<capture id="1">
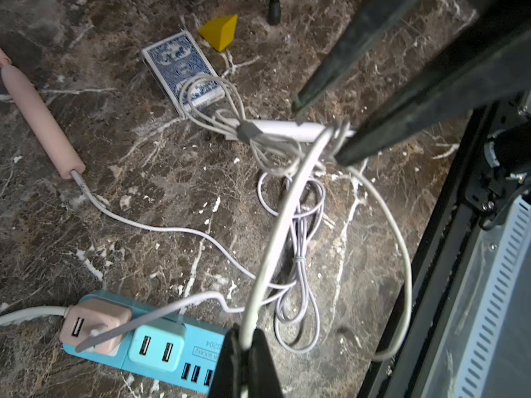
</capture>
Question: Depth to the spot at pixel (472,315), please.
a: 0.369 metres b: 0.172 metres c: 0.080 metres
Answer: a: 0.369 metres

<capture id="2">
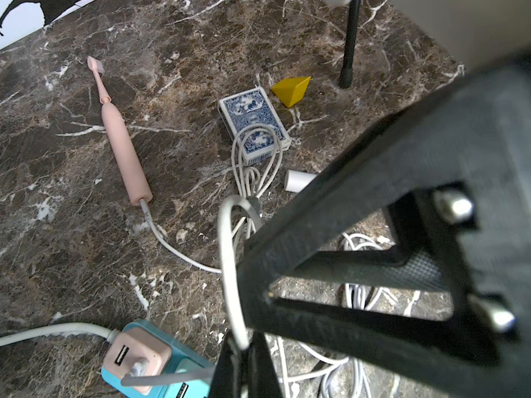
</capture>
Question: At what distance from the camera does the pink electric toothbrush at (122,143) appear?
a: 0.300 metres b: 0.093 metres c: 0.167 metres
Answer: a: 0.300 metres

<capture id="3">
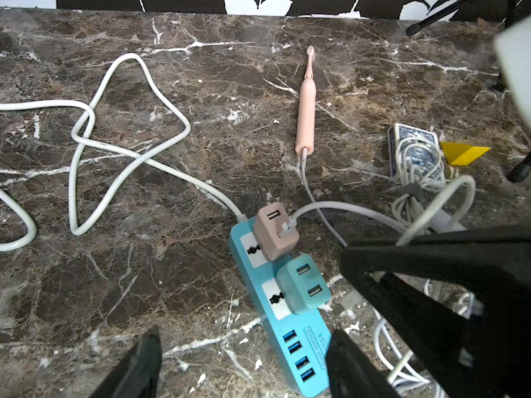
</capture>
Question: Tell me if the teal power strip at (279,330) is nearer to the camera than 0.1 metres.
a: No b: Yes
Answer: a: No

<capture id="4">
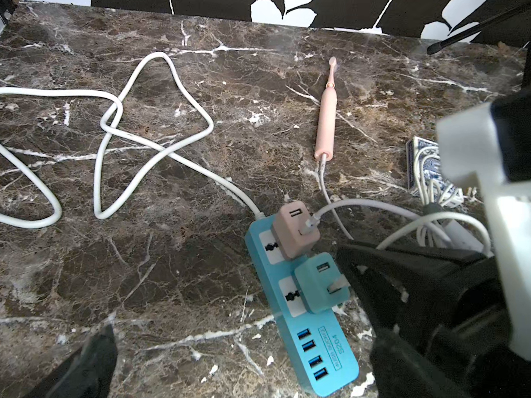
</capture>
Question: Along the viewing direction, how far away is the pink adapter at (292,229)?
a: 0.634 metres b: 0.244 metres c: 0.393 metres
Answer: b: 0.244 metres

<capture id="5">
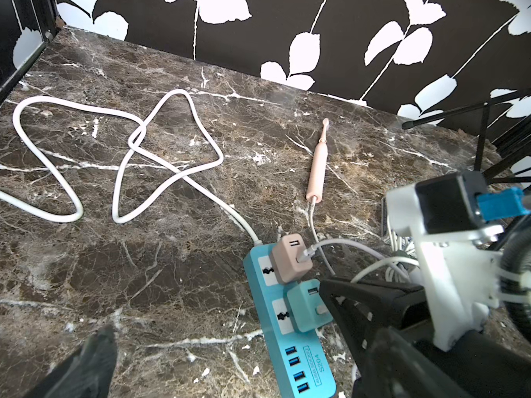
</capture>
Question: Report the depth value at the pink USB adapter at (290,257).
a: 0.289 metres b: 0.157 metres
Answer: a: 0.289 metres

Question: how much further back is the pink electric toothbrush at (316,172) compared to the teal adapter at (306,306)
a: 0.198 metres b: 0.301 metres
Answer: a: 0.198 metres

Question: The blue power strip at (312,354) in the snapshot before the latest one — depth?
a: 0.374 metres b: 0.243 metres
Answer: b: 0.243 metres

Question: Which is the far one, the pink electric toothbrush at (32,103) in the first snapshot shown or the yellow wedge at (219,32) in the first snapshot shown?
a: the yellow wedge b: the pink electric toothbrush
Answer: a: the yellow wedge

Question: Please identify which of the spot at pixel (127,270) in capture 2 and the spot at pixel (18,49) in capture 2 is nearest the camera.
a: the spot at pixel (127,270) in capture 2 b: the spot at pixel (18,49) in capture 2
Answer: a: the spot at pixel (127,270) in capture 2

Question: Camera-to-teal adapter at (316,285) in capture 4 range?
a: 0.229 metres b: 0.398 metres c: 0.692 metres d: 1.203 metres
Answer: a: 0.229 metres

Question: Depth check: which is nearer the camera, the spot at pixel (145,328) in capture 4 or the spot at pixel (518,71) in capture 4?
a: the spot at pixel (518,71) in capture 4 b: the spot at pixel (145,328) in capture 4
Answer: b: the spot at pixel (145,328) in capture 4

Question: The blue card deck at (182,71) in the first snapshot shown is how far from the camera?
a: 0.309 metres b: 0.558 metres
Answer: a: 0.309 metres

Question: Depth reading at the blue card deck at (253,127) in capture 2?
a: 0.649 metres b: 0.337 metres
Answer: b: 0.337 metres

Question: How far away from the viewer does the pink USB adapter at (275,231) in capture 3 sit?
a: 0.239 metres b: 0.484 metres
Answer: a: 0.239 metres

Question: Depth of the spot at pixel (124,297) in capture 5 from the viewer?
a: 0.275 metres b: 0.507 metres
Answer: a: 0.275 metres

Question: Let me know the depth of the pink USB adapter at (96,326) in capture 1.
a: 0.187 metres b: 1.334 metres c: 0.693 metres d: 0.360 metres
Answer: a: 0.187 metres

